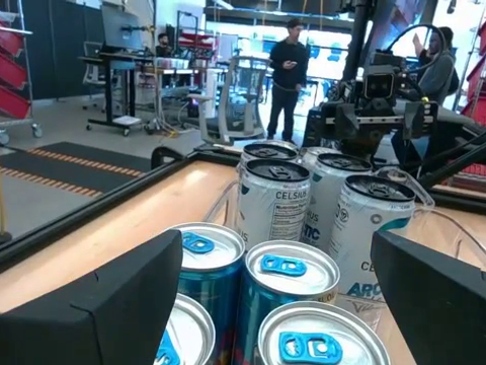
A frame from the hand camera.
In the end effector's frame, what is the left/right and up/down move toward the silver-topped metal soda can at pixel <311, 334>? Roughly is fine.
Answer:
1 cm right, then 5 cm down
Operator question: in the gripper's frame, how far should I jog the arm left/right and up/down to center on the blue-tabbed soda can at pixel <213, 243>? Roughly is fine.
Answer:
4 cm left, then 4 cm down
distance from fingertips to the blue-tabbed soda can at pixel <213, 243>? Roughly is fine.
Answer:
9 cm
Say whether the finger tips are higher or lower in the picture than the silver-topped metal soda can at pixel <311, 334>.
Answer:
higher
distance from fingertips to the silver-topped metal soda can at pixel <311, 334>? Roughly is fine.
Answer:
5 cm
